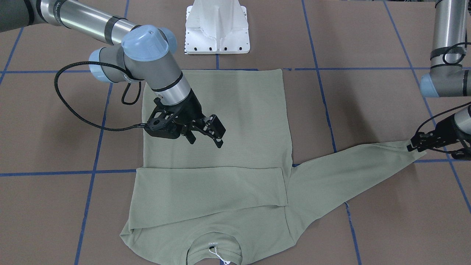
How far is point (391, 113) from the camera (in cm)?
95.7
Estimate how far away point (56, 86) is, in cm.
94.7
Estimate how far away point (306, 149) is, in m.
0.877
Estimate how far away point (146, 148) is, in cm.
83.3
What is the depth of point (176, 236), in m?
0.731
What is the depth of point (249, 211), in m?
0.778
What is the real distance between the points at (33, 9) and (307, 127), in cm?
87.7
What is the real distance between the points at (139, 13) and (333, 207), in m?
1.096
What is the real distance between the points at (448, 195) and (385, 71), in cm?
50.3
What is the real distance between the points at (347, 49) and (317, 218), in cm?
71.8
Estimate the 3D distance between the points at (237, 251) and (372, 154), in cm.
55.8
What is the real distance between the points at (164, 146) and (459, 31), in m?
0.950
